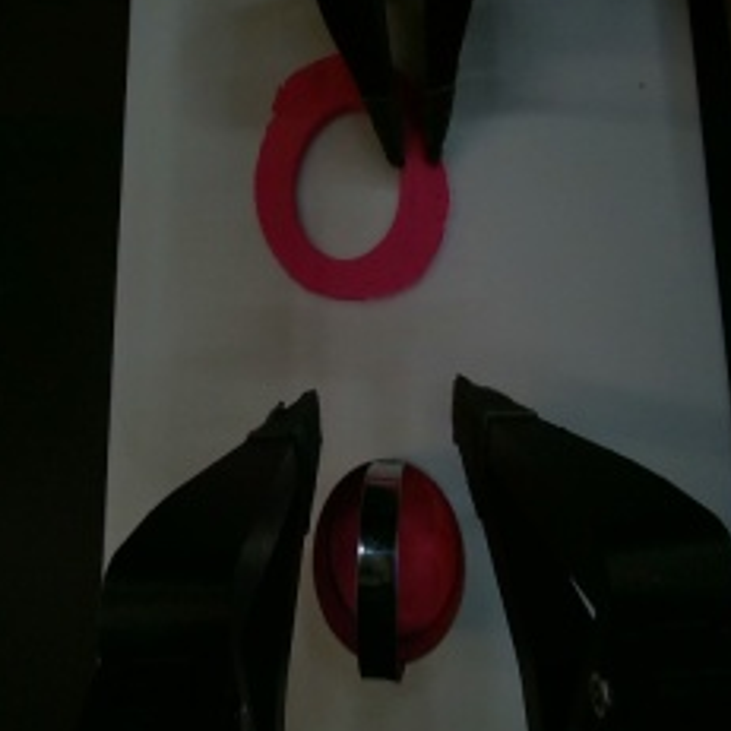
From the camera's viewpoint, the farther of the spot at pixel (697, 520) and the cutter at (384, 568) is the cutter at (384, 568).
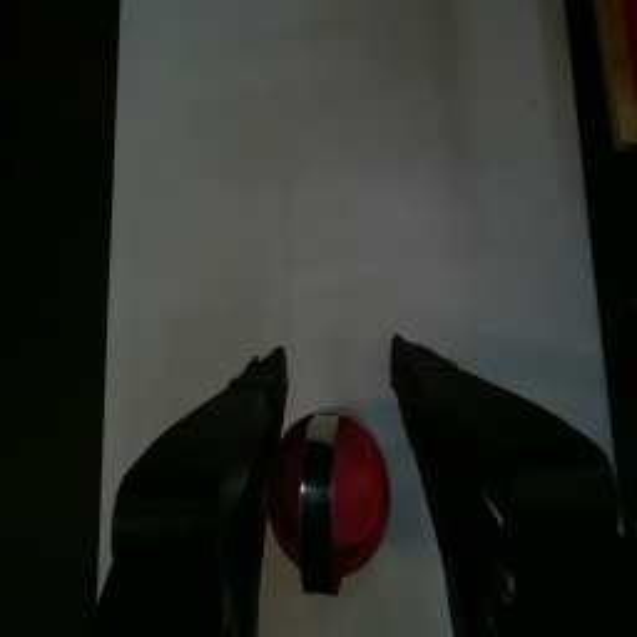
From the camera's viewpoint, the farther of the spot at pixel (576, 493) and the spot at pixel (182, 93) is the spot at pixel (182, 93).
